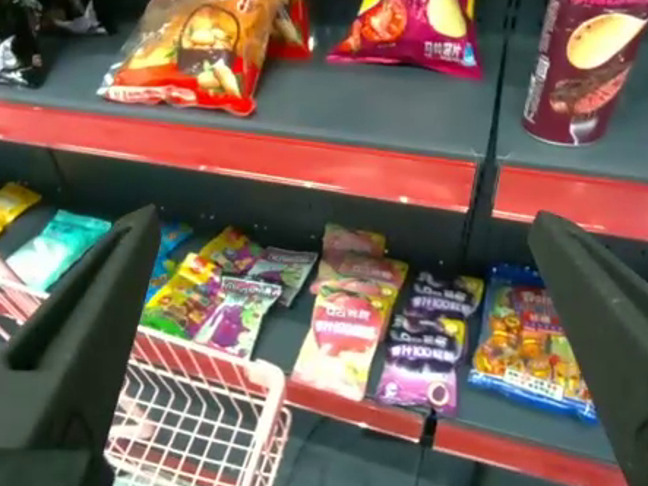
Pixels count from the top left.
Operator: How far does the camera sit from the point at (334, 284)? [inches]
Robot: About 30.8 inches.
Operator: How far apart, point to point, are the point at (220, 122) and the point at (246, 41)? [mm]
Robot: Best guess: 91 millimeters.
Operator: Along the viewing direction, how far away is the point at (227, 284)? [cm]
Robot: Roughly 80.2 centimeters from the viewpoint.
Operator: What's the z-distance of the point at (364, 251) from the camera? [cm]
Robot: The depth is 85.8 centimeters.
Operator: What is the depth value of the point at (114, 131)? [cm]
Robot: Its depth is about 47.6 centimeters.
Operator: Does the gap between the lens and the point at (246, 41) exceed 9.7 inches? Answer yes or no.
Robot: Yes
